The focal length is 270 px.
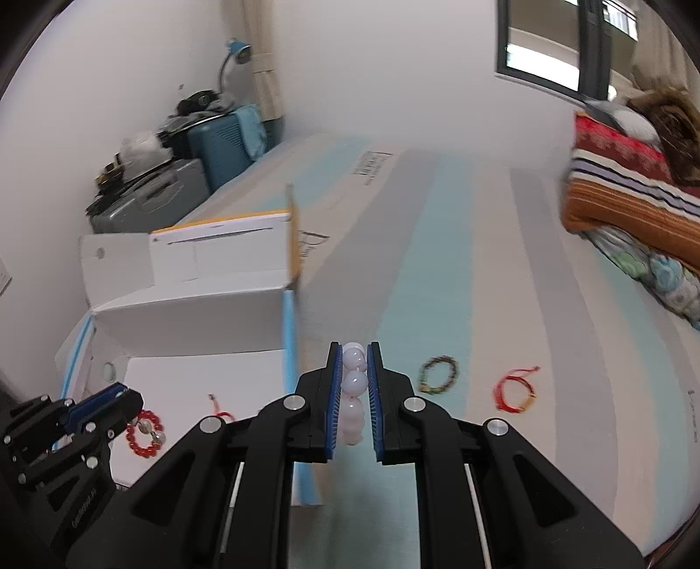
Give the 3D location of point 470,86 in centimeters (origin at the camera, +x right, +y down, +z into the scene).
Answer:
(45.9, -80.1, 79.5)

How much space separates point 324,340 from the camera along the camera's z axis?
15.51 inches

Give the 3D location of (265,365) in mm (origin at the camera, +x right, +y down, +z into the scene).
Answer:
(-131, 114, 358)

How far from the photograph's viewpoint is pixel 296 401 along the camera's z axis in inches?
3.10

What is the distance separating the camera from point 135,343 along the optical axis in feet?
1.04

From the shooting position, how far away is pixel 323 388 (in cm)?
9.0

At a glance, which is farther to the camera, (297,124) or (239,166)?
(297,124)

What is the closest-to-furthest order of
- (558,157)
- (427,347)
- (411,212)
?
(427,347) → (411,212) → (558,157)

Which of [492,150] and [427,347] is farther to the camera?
[492,150]

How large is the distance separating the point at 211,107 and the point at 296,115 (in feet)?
1.43

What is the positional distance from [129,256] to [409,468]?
22.99 inches

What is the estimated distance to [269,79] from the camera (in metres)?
0.90

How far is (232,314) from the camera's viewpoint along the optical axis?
12.44 inches

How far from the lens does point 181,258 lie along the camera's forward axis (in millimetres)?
482

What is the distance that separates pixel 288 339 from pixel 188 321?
0.17 m

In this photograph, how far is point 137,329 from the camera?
30.1 cm

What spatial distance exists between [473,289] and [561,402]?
10.53 inches
